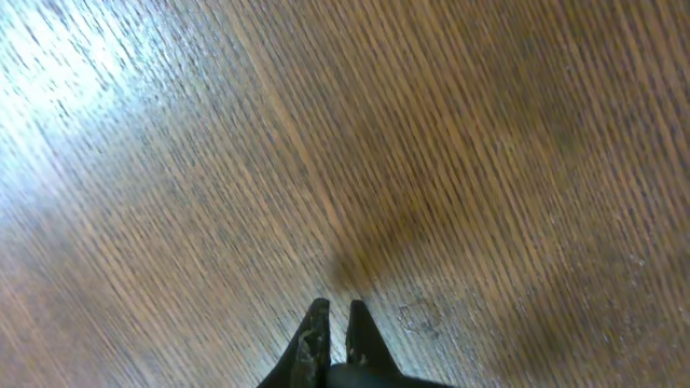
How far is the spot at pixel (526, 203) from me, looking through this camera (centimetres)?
Approx. 9.7 centimetres
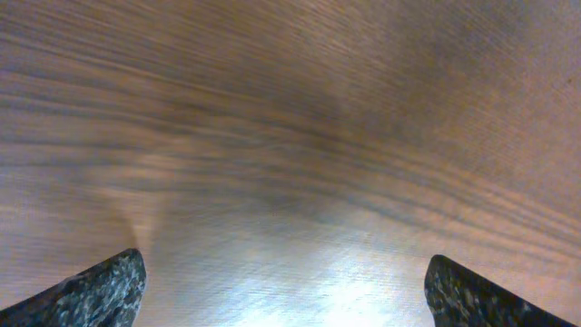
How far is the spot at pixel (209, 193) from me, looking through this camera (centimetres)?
Approx. 10.9 centimetres
